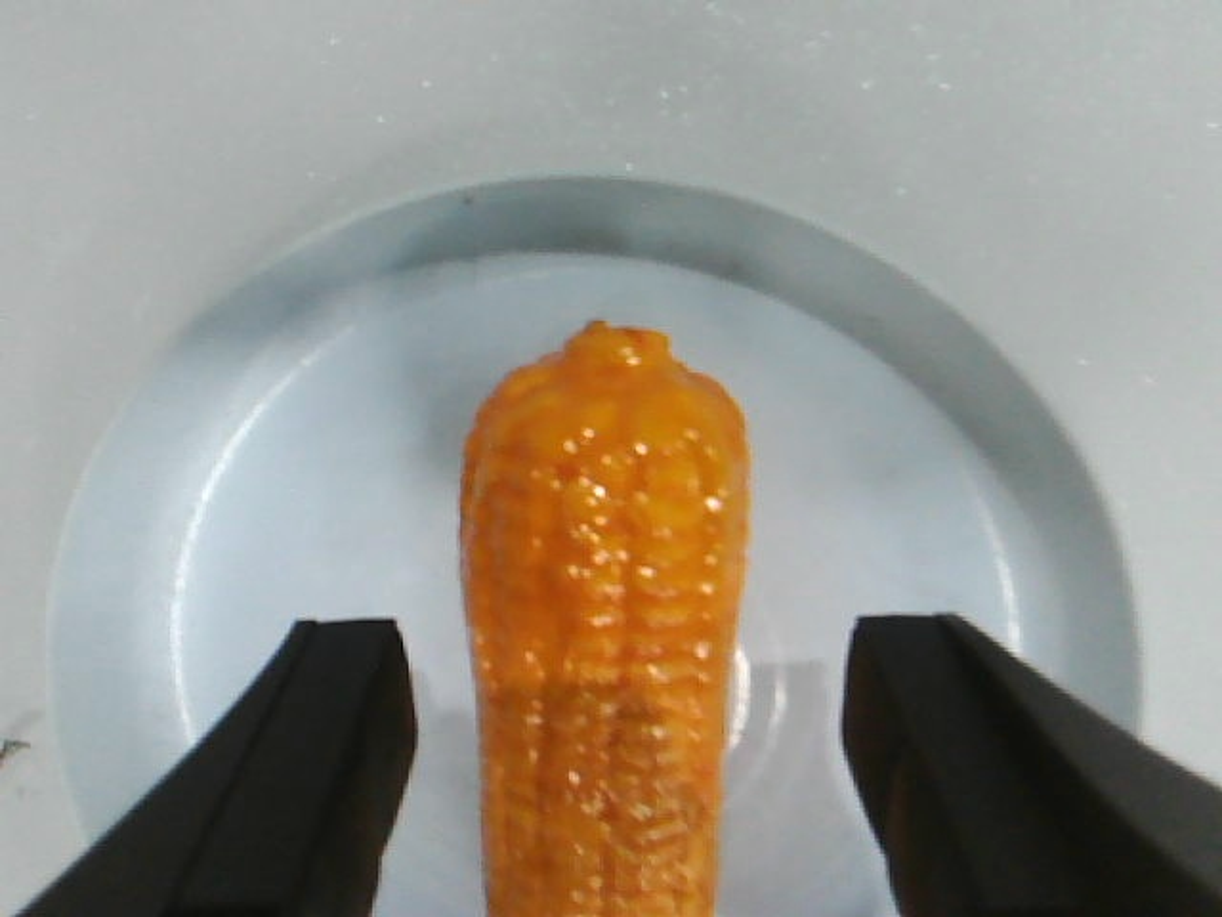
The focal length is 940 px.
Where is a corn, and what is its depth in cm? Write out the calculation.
Pixel: (604, 472)
Opposite edges: (468, 619), (736, 619)
Apparent size = 736 − 468 = 268 px
Physical size ≈ 3.9 cm
Distance = focal length × physical size ÷ apparent size = 940 × 3.9 ÷ 268 = 13.7 cm
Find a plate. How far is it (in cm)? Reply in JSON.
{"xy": [273, 482], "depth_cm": 17.3}
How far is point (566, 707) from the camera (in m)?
0.131
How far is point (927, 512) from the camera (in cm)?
16.9
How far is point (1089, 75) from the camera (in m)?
0.154
